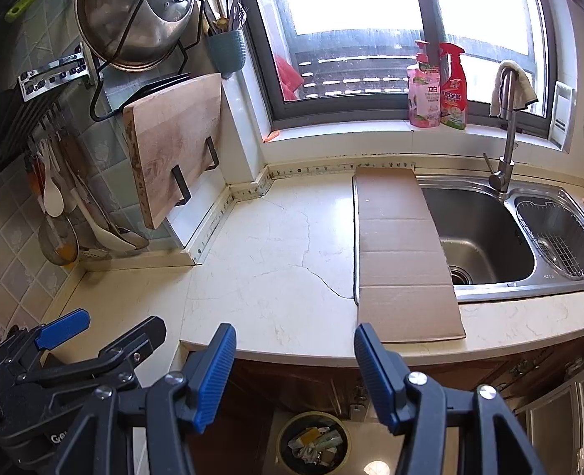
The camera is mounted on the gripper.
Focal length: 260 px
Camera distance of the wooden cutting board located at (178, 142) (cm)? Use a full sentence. Looking through the camera, the wooden cutting board located at (178, 142) is about 41.0 cm away.
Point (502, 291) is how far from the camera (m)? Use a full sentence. Measured from the camera, point (502, 291) is 0.320 m away.
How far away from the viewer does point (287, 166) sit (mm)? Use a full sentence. The estimated depth of point (287, 166) from the camera is 755 mm.
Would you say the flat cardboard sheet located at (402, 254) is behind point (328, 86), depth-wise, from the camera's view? No
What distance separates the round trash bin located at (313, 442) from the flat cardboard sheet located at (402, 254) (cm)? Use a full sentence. The straight-line distance between the round trash bin located at (313, 442) and the flat cardboard sheet located at (402, 254) is 76.3 cm.
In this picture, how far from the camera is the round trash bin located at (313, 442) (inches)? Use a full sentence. Measured from the camera, the round trash bin located at (313, 442) is 27.3 in away.
